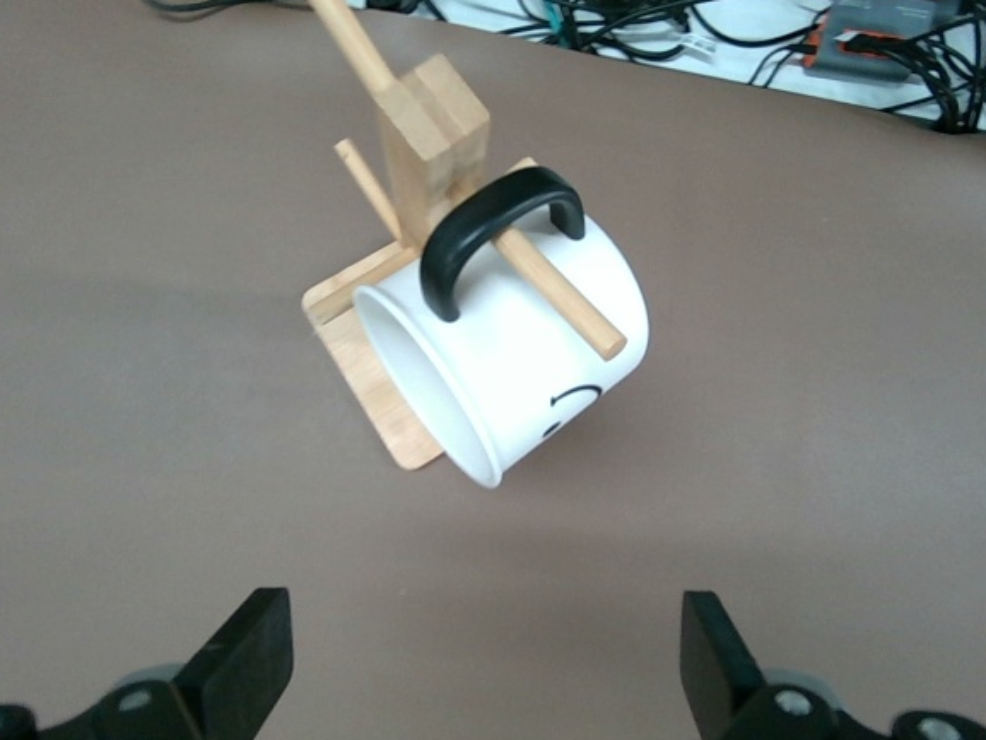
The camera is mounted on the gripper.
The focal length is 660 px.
the black handle seen at (506,199) fingertip range: 13cm.
Wrist-cam up/down from the tool axis toward the white cup seen at (494,378): Up.
the white cup seen at (494,378) along-axis offset from the fingertips: 7cm.
